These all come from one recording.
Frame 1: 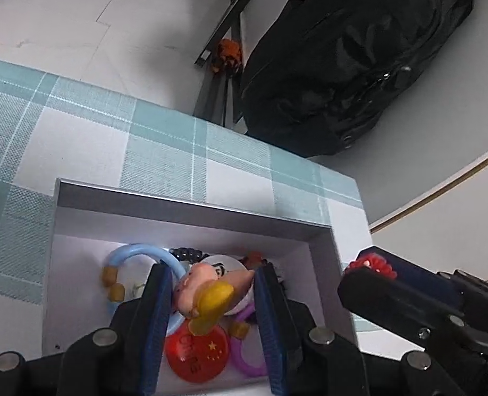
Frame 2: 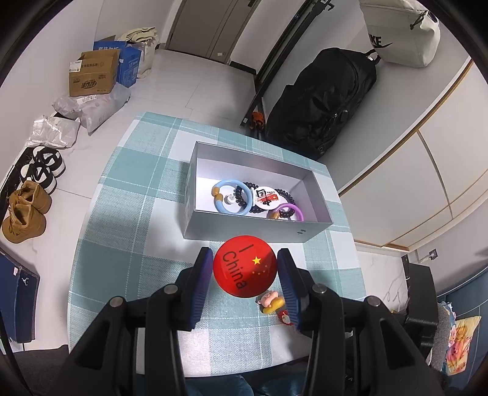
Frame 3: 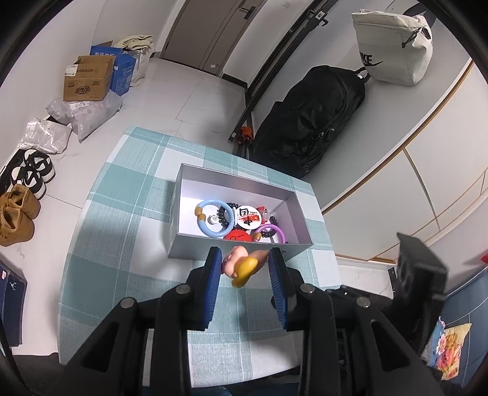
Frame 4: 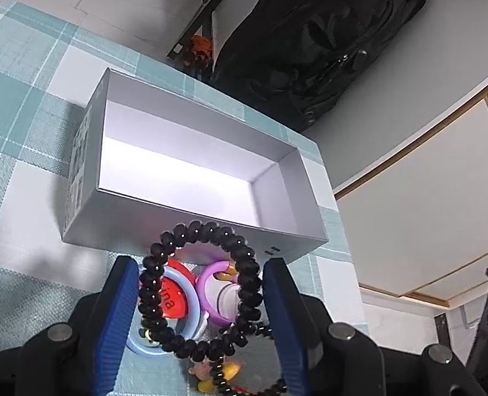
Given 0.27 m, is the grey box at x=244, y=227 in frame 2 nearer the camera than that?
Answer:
Yes
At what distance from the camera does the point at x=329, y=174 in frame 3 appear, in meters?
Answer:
0.532
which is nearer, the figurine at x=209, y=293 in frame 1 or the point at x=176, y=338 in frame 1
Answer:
figurine at x=209, y=293 in frame 1
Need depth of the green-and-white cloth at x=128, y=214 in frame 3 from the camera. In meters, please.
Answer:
0.205
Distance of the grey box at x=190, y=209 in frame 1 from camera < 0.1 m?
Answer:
No
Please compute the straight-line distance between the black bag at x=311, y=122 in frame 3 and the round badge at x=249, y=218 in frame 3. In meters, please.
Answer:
0.353
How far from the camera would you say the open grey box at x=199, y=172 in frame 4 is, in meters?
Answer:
0.297
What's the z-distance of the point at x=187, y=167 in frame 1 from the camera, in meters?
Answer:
0.266
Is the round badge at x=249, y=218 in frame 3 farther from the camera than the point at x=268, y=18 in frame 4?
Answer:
No
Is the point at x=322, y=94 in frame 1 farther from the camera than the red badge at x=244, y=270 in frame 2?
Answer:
Yes
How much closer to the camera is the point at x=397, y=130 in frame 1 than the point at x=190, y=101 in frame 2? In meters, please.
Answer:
0.626
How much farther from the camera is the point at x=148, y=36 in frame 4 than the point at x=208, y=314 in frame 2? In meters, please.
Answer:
0.972
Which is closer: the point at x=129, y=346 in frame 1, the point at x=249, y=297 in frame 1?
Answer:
point at x=129, y=346 in frame 1
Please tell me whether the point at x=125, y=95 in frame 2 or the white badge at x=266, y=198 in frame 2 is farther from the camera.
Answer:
point at x=125, y=95 in frame 2
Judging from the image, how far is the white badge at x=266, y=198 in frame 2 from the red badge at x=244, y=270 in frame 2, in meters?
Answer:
0.169
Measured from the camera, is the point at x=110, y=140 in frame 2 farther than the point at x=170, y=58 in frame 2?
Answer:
No
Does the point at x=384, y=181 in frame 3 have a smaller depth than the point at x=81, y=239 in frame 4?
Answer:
No
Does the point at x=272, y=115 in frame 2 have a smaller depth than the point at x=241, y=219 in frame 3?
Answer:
No
